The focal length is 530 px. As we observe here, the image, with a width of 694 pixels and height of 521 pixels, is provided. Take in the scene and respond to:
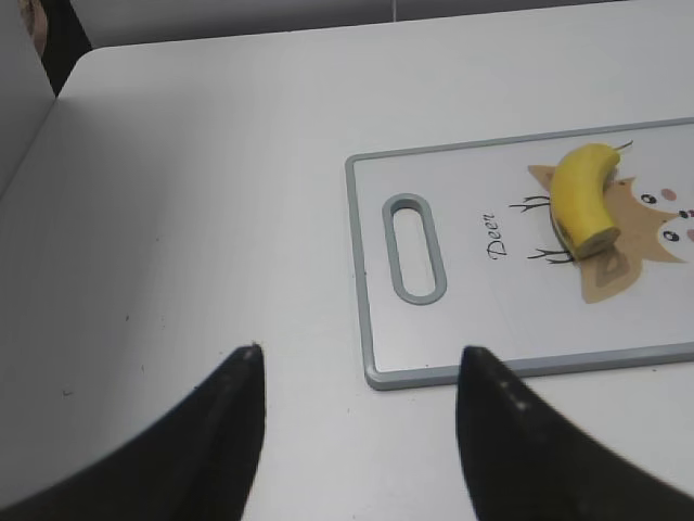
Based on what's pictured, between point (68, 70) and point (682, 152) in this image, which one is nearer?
point (682, 152)

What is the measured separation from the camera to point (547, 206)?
41.9 centimetres

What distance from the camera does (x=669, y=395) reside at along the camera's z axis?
0.325 m

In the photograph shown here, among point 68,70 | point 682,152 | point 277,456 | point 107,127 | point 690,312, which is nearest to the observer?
point 277,456

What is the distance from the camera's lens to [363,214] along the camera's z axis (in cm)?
42.9

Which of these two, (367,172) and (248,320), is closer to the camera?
(248,320)

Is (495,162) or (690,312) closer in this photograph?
(690,312)

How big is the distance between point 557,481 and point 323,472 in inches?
10.46

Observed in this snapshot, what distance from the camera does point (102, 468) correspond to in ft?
0.238

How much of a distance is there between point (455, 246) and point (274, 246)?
0.140 meters

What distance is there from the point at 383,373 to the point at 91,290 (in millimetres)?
232

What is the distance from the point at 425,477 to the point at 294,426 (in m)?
0.083

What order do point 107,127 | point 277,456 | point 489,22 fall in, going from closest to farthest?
point 277,456 < point 107,127 < point 489,22

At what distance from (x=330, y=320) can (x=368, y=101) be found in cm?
25.0

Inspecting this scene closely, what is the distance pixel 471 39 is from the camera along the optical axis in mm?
584

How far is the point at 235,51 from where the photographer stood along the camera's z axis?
1.983 feet

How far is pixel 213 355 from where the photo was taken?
0.365 meters

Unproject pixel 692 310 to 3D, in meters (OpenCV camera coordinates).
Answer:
(0.227, 0.045, 0.355)

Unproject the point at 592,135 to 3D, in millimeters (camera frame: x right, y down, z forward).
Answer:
(214, -93, 468)

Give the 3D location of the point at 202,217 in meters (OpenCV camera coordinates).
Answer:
(-0.121, -0.020, 0.446)

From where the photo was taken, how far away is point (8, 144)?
48.8cm

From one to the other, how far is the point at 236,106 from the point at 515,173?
0.279m

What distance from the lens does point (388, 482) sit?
0.305 metres
